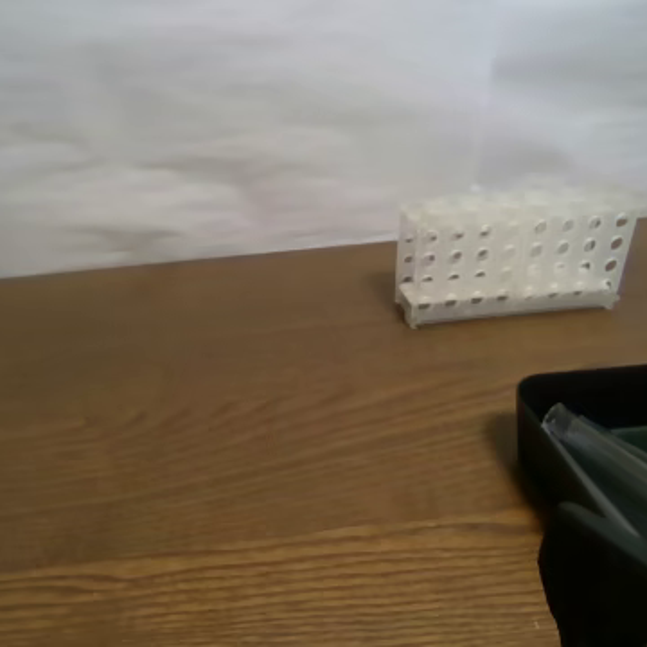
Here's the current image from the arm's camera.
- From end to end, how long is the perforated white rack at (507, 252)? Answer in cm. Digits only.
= 18.5
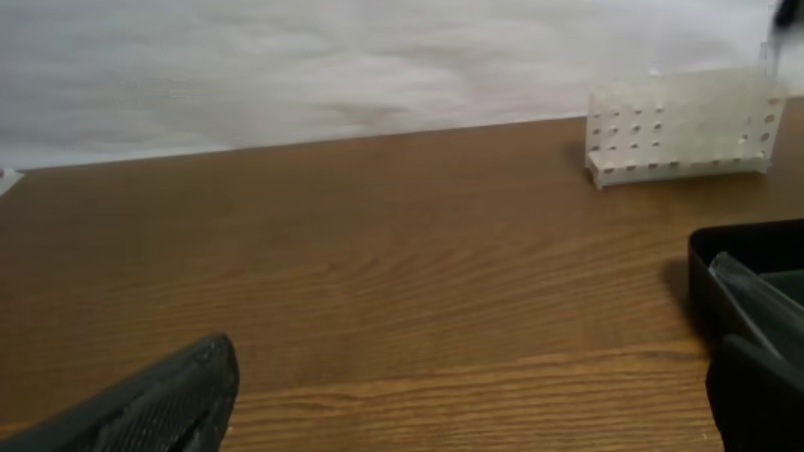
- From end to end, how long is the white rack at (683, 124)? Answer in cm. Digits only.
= 18.6
